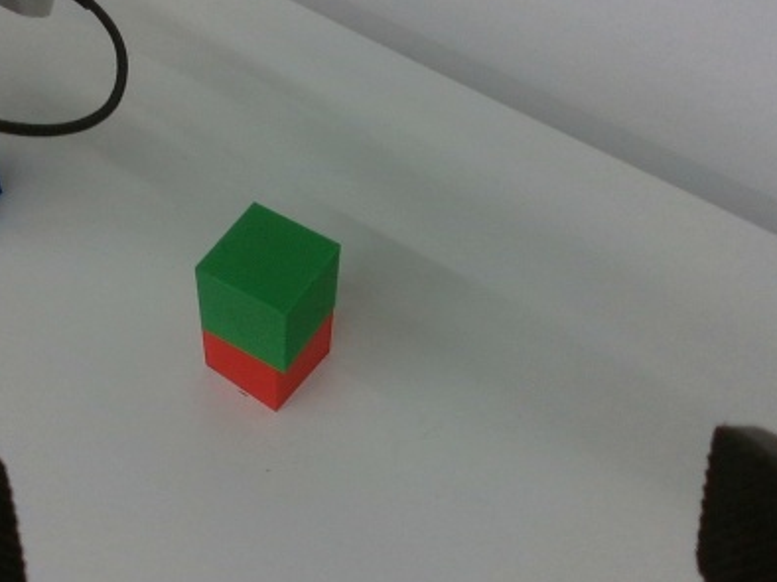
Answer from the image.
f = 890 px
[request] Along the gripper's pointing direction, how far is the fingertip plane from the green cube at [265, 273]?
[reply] 0.298m more.
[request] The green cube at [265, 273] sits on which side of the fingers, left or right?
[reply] Left, that's it.
